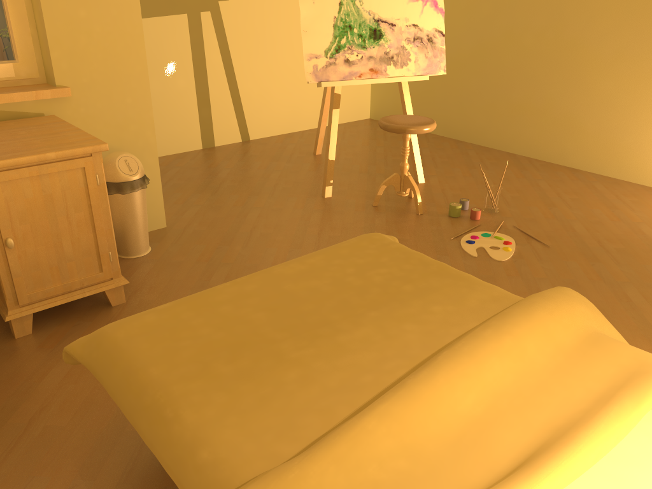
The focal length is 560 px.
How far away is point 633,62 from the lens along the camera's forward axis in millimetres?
3902

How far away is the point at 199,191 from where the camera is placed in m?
3.85

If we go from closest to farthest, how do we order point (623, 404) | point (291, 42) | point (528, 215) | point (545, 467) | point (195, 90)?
point (545, 467) → point (623, 404) → point (528, 215) → point (195, 90) → point (291, 42)

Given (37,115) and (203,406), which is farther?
(37,115)

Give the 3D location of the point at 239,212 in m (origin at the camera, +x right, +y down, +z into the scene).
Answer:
(-0.53, -0.20, 3.50)

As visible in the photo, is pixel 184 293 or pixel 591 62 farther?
pixel 591 62

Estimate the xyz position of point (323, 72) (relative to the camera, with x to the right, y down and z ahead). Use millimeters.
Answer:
(-18, -1067, 3511)

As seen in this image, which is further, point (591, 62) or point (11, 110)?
point (591, 62)

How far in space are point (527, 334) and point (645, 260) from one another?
188 centimetres

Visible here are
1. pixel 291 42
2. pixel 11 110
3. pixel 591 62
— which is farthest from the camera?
pixel 291 42

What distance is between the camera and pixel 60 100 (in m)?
2.69

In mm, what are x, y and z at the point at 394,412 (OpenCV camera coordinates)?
(143, 351, 1177)

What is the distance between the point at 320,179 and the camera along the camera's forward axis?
4.12 m

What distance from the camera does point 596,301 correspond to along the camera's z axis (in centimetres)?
255

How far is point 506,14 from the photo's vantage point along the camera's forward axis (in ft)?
14.8

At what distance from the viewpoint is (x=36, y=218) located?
2.14 metres

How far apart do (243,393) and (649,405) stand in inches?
35.7

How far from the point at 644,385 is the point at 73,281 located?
2.04 m

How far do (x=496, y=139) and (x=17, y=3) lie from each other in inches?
146

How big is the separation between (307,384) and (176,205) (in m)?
2.51

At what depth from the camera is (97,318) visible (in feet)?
7.84

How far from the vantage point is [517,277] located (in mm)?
2759

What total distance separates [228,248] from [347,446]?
2.05 m
